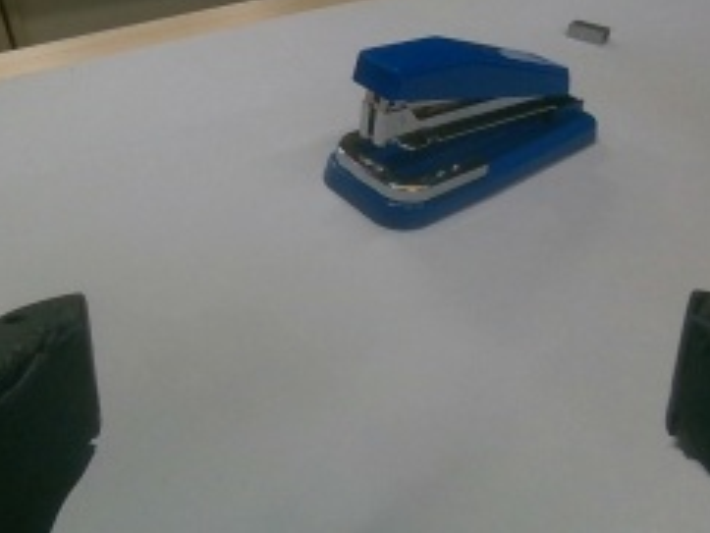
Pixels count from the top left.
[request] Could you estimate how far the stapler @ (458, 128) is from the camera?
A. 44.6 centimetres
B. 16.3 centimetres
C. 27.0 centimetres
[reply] C.
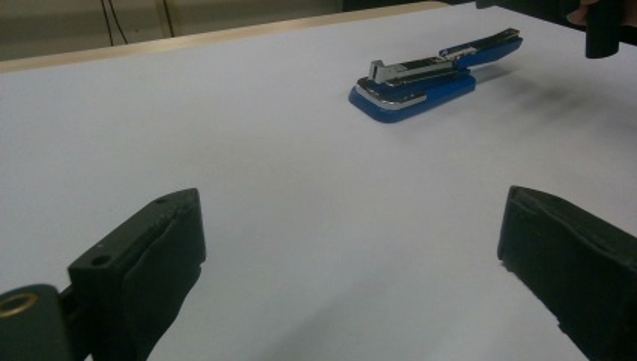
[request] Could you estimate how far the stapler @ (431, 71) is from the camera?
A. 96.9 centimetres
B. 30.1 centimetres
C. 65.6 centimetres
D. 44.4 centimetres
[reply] B.
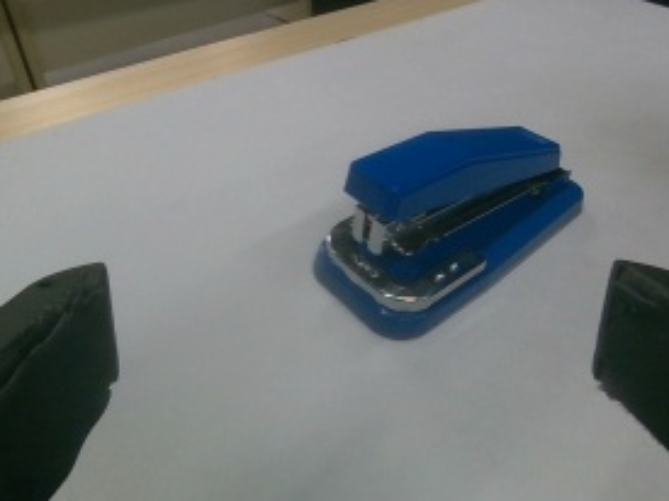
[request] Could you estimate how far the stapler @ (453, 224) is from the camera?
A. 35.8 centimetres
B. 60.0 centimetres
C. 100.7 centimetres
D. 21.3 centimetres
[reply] D.
